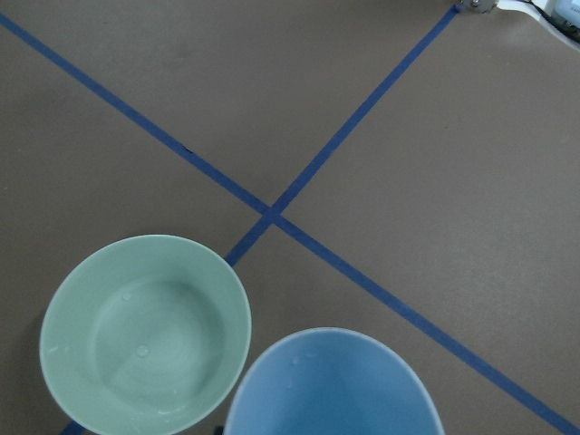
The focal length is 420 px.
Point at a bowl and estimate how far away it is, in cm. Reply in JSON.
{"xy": [148, 323], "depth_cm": 29.0}
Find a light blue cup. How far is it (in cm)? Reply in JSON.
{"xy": [327, 381], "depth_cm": 16.9}
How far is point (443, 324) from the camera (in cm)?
31.3
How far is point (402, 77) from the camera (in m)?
0.431
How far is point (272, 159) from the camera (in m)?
0.368
